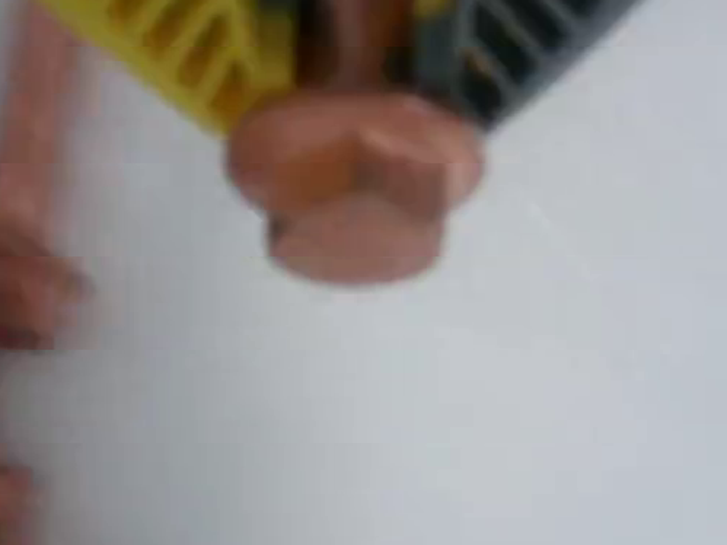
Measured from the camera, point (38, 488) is 179 mm away.
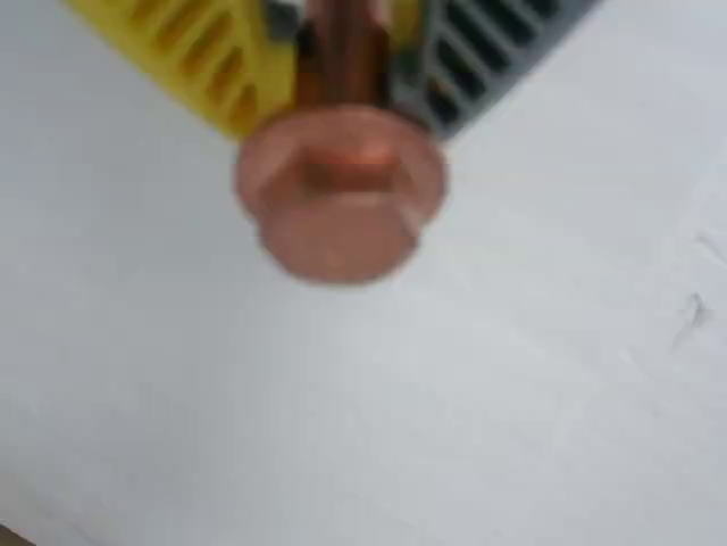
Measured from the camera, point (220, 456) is 211 mm away.
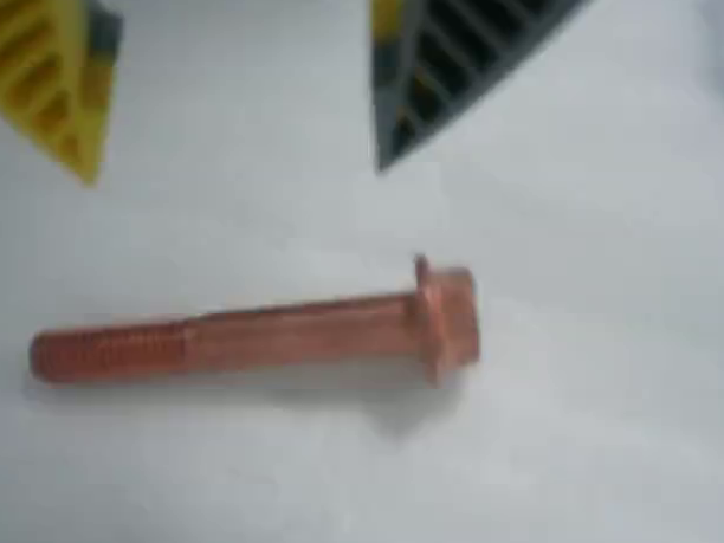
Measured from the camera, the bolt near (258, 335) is 188 mm away.
